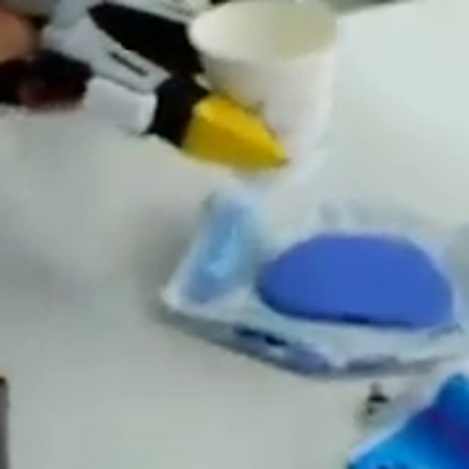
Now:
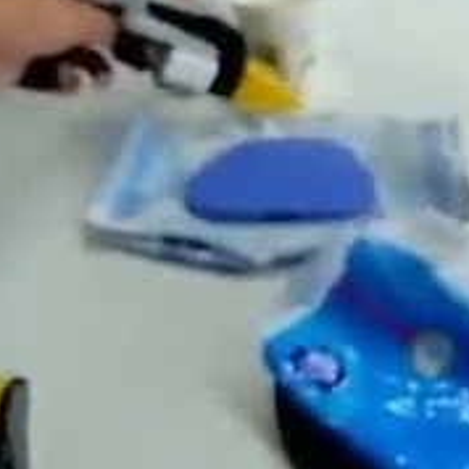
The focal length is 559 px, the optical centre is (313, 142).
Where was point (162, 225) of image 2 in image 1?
[237, 314]
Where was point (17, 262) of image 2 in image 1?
[80, 329]
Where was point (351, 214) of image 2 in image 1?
[426, 325]
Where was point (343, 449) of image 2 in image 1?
out of view
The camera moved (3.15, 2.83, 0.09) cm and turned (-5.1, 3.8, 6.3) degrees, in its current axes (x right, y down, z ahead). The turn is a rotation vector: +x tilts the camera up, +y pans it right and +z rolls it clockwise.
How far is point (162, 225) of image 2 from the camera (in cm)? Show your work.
Same point in image 1: (237, 314)
Lens distortion: too large to triangulate
Depth ≈ 29.9 cm
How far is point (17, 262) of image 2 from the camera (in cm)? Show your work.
Same point in image 1: (80, 329)
Lens distortion: too large to triangulate
Depth ≈ 29.3 cm
